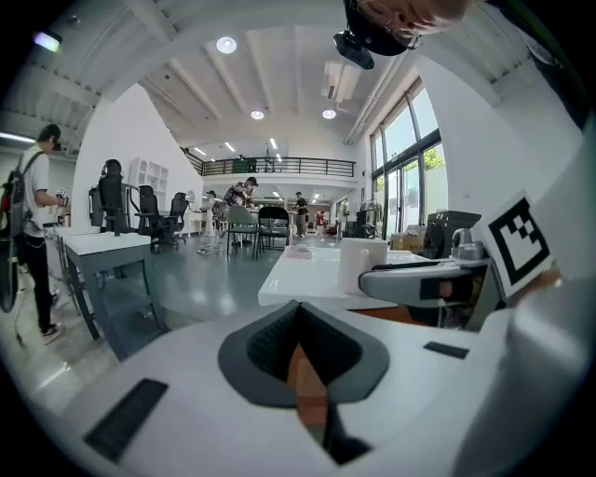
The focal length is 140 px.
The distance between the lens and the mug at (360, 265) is 0.20 m.
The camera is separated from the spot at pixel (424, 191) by 2.47 m.
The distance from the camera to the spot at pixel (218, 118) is 5.05 m.
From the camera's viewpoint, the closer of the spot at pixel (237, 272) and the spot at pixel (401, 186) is the spot at pixel (237, 272).
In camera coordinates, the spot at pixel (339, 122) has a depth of 5.13 m.
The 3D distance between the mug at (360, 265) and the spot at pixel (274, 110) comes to 7.53 m.
